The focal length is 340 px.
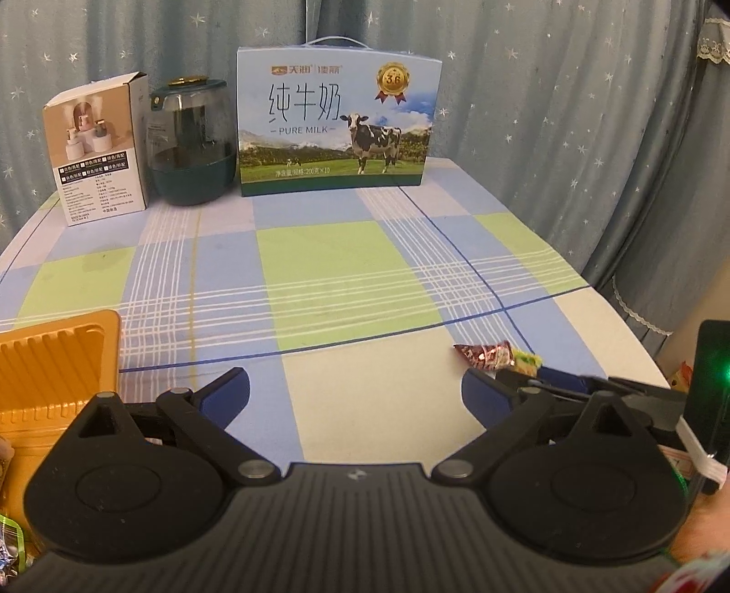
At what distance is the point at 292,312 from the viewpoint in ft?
0.97

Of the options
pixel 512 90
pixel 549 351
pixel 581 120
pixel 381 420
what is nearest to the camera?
pixel 381 420

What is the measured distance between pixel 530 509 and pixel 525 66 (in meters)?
0.84

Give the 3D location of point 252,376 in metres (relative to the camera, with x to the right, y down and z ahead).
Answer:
(-0.079, 0.066, 0.244)

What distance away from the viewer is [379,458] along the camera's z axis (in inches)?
8.17

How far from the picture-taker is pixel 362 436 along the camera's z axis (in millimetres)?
219

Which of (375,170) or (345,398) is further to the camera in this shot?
(375,170)

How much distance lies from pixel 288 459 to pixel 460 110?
2.395 ft

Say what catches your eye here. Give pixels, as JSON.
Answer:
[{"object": "orange tray", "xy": [59, 365]}]

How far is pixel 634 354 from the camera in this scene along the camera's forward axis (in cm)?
29.2

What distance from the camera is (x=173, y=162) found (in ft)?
1.21

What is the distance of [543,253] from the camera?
413 mm

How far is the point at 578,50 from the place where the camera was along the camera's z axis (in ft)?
1.97

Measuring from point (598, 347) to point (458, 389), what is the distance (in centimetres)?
18.8

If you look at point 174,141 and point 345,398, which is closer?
point 345,398

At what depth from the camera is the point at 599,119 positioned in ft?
2.40

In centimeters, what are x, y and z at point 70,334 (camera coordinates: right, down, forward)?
(-19.7, 3.1, 17.1)

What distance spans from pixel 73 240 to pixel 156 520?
467mm
